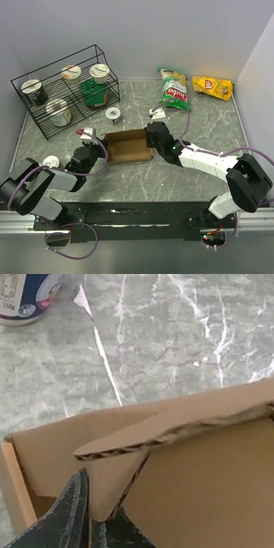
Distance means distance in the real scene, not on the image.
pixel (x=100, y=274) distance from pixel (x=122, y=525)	26.7 cm
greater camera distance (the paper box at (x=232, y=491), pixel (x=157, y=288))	pixel (x=157, y=288)
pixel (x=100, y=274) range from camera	33.6 cm
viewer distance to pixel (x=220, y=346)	34.5 cm
